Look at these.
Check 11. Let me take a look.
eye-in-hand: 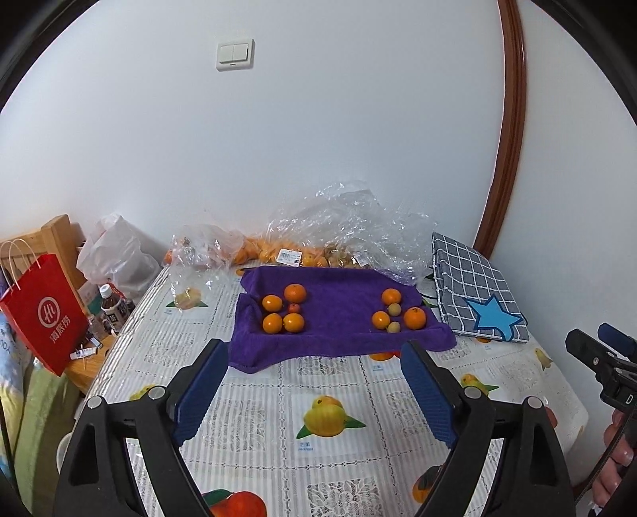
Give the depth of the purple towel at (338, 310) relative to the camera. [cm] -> 45.4 centimeters
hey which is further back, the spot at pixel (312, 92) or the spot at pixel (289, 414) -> the spot at pixel (312, 92)
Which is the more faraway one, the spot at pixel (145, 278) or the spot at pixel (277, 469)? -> the spot at pixel (145, 278)
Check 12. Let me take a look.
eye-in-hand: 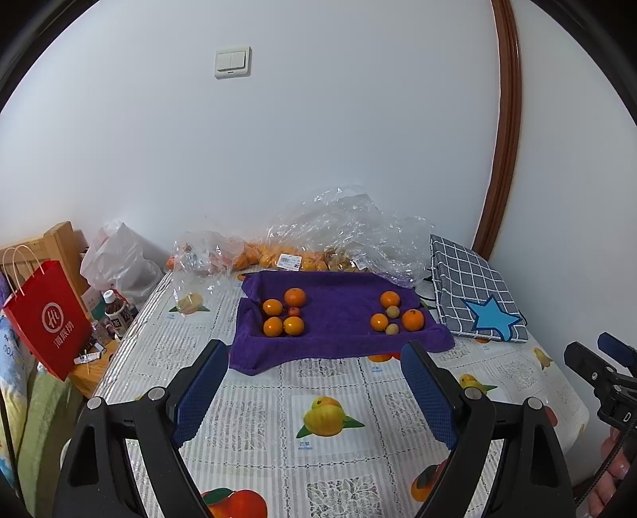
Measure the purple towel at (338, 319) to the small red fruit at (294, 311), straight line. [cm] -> 8.4 centimeters
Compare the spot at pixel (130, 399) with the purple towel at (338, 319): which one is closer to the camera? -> the spot at pixel (130, 399)
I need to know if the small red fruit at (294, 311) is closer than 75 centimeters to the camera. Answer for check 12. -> yes
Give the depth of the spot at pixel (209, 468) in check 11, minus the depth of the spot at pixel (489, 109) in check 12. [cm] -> -28.1 centimeters
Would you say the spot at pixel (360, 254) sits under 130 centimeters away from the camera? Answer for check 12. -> yes
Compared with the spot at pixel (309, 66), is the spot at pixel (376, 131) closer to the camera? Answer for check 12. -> no
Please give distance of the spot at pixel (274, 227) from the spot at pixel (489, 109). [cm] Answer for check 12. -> 75.8 centimeters
